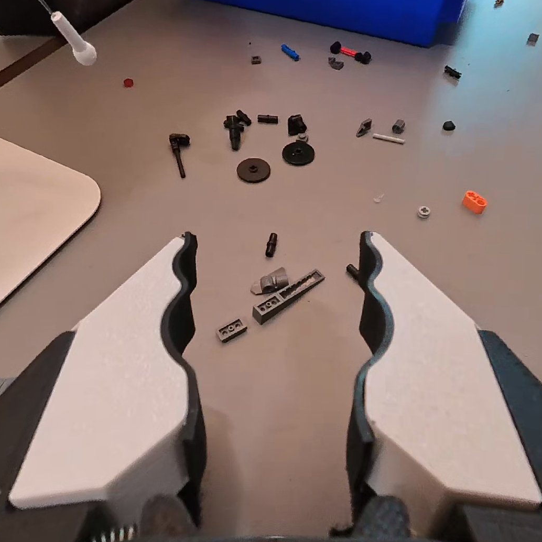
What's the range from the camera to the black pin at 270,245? 10.2 inches
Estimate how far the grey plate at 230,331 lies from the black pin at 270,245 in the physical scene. 2.4 inches
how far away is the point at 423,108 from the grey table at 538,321 7.8 inches
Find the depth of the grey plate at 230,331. 9.0 inches
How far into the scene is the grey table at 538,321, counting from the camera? 9.1 inches
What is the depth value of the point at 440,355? 3.3 inches
